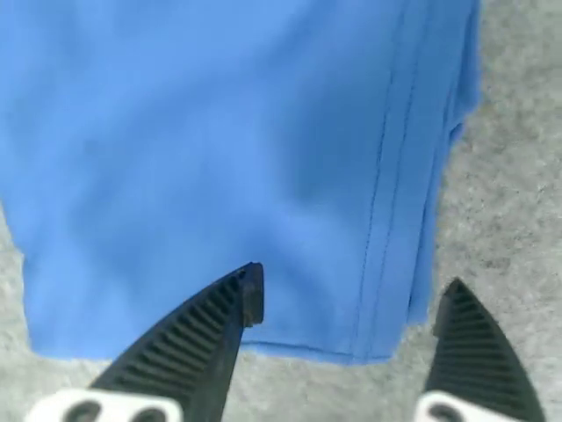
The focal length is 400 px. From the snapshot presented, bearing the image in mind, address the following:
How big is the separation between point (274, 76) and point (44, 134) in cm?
9.6

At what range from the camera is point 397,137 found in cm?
15.1

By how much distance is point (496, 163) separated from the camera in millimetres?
168

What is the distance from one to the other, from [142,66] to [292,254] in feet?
0.311

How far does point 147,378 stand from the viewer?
3.24 inches

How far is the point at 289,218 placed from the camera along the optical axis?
16.3 centimetres

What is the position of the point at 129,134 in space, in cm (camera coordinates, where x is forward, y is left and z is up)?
(15.9, 5.9, 2.9)

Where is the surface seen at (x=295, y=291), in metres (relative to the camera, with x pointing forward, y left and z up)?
(0.169, -0.008, -0.036)

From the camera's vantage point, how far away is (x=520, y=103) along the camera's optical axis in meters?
0.162

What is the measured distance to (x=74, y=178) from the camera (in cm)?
15.9

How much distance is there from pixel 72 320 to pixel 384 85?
0.510ft

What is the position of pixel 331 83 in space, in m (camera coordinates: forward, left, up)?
(0.149, -0.020, 0.046)

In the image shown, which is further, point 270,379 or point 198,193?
point 270,379

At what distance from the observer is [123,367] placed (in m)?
0.084

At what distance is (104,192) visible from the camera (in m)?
0.159

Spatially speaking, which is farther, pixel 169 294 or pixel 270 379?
pixel 270 379

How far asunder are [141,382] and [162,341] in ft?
0.042

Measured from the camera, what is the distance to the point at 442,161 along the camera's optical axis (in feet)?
0.517

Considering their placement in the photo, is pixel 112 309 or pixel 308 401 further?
pixel 308 401

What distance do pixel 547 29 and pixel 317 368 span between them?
7.08 inches

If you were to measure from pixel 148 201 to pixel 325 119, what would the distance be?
0.078 m
